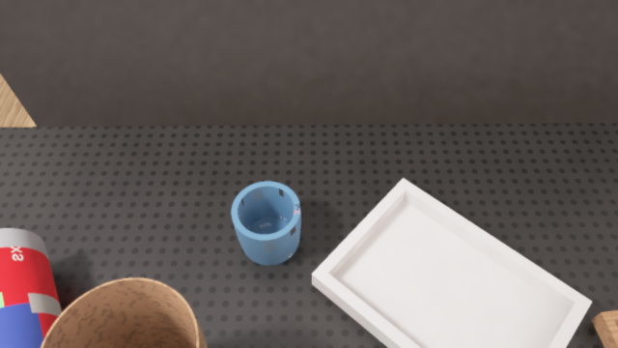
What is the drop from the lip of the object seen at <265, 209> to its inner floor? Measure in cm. 4 cm
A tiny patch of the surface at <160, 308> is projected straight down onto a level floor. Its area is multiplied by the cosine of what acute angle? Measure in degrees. 86°
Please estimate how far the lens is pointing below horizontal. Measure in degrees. 54°
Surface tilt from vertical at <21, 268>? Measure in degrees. 44°
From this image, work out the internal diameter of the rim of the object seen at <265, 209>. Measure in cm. 4 cm
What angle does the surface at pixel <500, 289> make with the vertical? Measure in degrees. 90°
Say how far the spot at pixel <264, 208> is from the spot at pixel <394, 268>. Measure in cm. 10 cm
